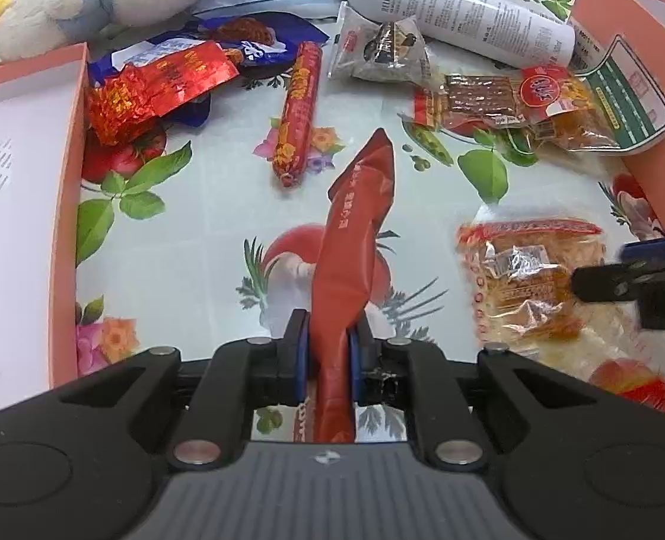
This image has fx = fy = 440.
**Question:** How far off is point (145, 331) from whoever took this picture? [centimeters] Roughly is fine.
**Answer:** around 20 centimeters

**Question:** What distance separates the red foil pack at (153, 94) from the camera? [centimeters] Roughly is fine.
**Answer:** around 26 centimeters

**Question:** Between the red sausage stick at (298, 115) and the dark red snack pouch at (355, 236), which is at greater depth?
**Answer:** the red sausage stick

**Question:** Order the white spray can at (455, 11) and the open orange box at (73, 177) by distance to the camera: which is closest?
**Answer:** the open orange box

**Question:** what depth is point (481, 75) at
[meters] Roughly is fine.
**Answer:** around 0.33 meters

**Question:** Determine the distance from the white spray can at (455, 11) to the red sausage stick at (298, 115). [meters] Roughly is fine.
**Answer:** around 0.18 meters

